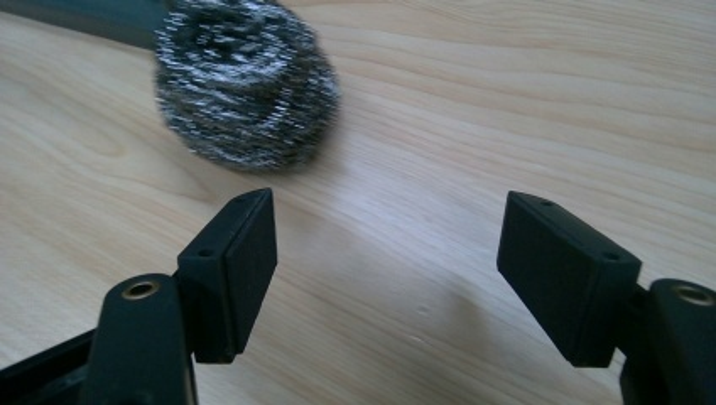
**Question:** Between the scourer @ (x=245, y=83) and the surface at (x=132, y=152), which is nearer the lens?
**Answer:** scourer @ (x=245, y=83)

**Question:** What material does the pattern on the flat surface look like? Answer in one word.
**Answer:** Wood

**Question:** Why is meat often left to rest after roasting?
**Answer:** Resting helps the meat keep more of its juices when it is cut.

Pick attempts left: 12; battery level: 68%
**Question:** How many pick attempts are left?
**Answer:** 12 pick attempts

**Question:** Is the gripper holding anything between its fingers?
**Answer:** No, there is nothing between the gripper's fingers.

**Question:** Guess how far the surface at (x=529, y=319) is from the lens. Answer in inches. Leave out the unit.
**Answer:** 4.6

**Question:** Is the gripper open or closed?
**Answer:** It is open.

